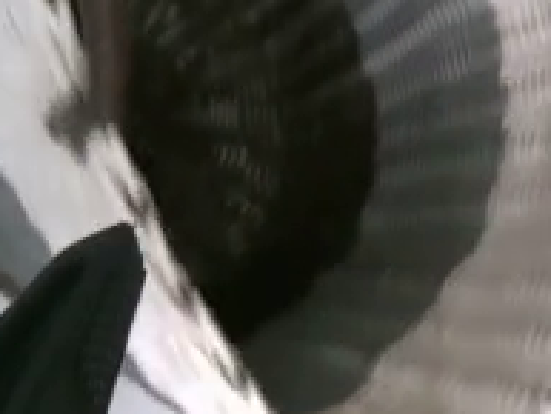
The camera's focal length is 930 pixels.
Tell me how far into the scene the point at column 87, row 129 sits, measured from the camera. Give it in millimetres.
About 298 mm
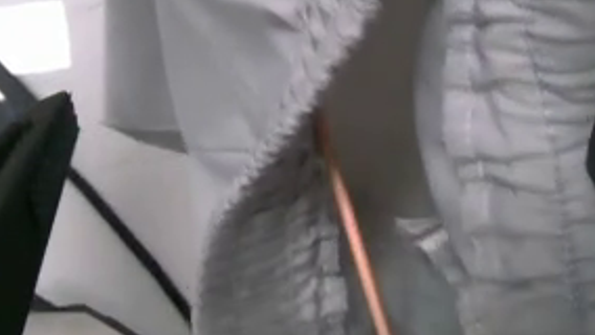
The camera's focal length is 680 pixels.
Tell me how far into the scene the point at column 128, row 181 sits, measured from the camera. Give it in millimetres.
About 1200 mm
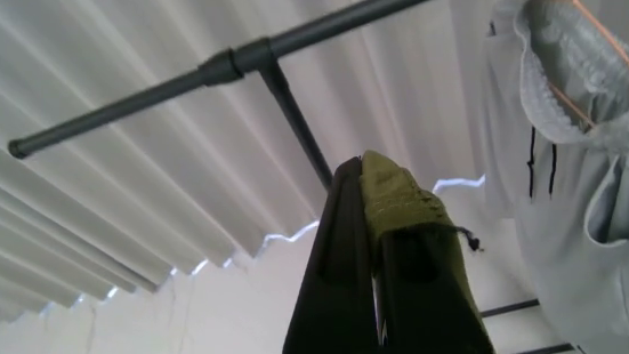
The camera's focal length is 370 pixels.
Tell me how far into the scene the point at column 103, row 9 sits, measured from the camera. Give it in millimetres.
About 901 mm
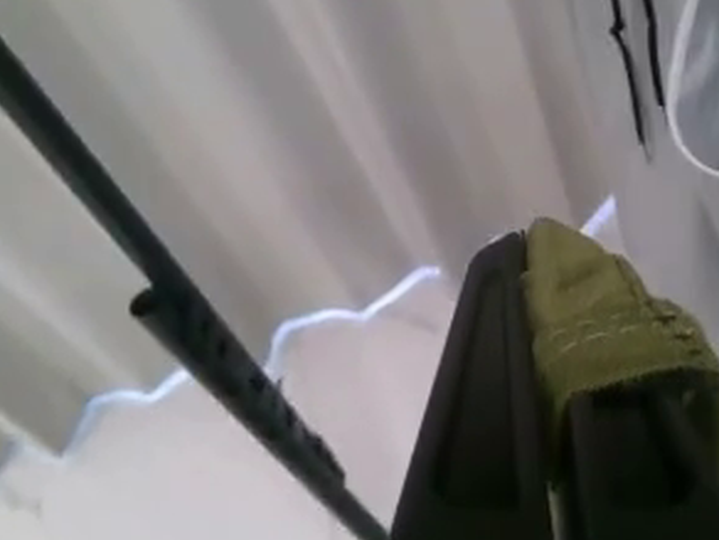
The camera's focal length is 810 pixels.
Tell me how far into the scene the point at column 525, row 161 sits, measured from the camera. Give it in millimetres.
About 1265 mm
